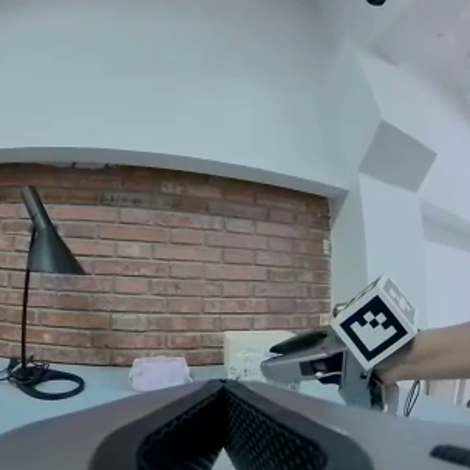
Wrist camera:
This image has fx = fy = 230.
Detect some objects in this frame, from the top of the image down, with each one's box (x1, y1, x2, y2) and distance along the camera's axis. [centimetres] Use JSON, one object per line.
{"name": "white box", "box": [332, 275, 417, 371], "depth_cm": 20.2}
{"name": "white box", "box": [224, 331, 294, 383], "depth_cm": 57.4}

